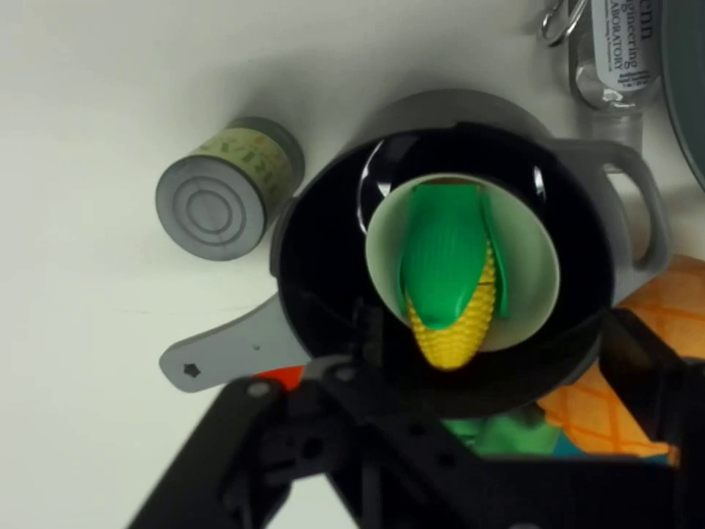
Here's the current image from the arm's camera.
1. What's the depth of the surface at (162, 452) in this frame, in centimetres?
38.4 centimetres
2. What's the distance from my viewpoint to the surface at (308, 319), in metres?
0.194 metres
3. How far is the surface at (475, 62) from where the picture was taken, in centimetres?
22.8 centimetres
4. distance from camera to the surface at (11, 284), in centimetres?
32.9 centimetres
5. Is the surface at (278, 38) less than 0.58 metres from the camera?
yes
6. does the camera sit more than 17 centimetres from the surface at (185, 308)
yes
